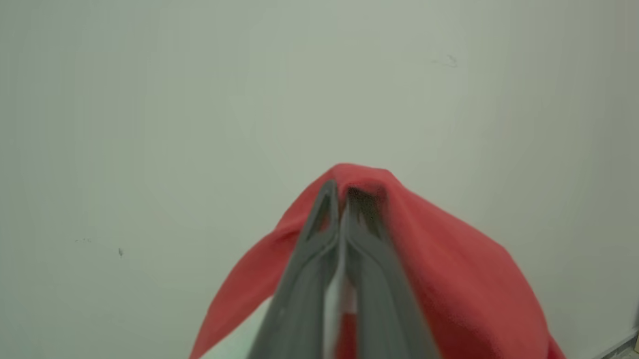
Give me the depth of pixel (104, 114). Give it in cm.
About 36.9 cm.
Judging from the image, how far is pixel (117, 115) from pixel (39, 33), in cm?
About 10.3 cm.
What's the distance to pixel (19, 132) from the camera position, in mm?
About 342 mm.
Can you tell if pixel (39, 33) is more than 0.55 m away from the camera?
No.
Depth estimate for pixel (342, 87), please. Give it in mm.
About 468 mm.
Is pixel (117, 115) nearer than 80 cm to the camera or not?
Yes.
